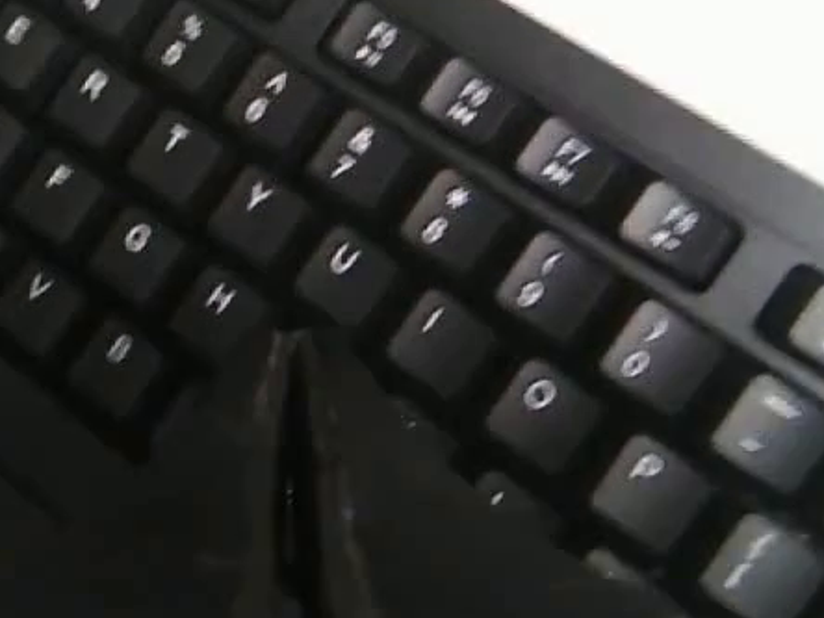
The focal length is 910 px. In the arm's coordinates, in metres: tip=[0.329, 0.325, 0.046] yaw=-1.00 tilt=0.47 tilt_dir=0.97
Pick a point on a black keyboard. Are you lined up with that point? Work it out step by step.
Black keyboard: pixel (69, 106)
Where the gripper would land: (327, 399)
Offset right in the picture ≈ -0.050 m
Offset up in the picture ≈ 0.052 m
Picture right, in the arm's axes = (cos(yaw), sin(yaw)) = (cos(-1.00), sin(-1.00)) = (0.540, -0.841)
Picture up, in the arm's axes = (-sin(yaw), cos(yaw)) = (0.841, 0.540)
Move = offset right · picture right + offset up · picture up = -0.050 · (0.540, -0.841) + 0.052 · (0.841, 0.540) = (0.017, 0.070) m
Goal = tip + move = (0.329, 0.325) + (0.017, 0.070) = (0.346, 0.395) m
Distance to move = √(0.017² + 0.070²) = 0.072 m
Lined up (within 0.02 m)? 0.072 ≥ 0.02, so no
